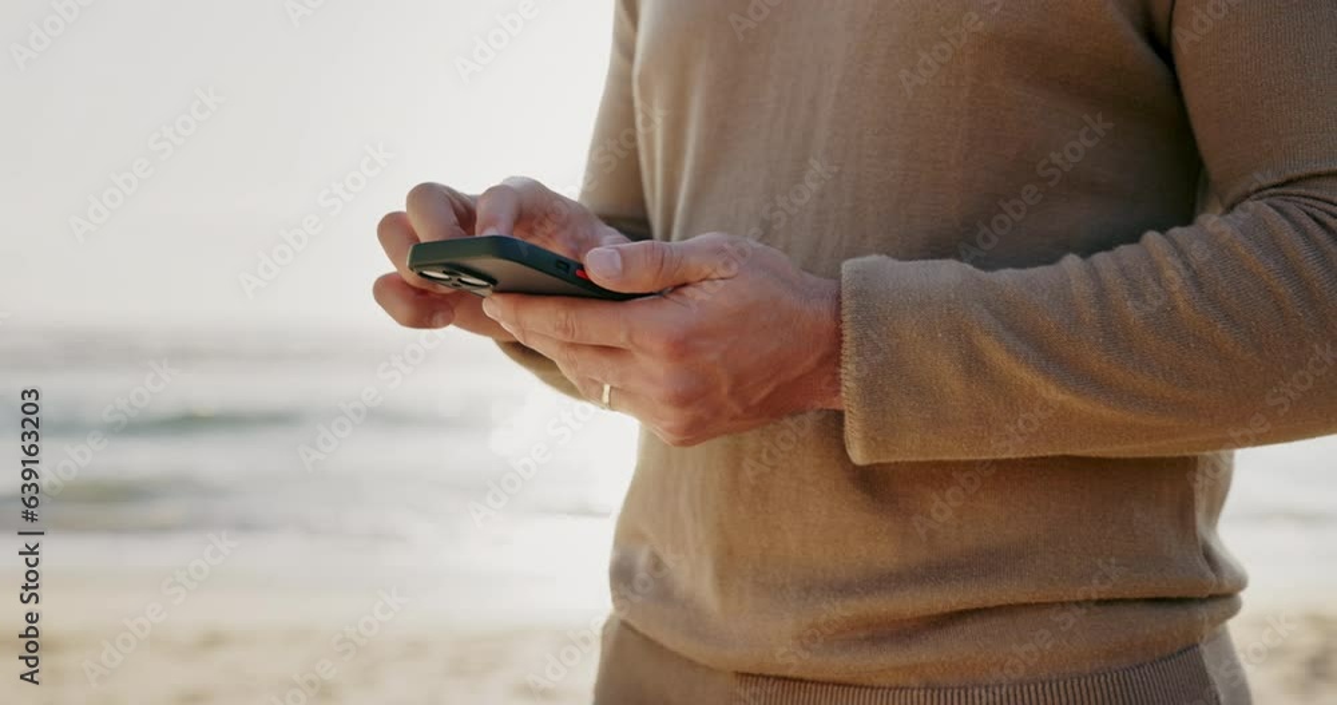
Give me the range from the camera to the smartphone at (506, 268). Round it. Depth: 72 centimetres.
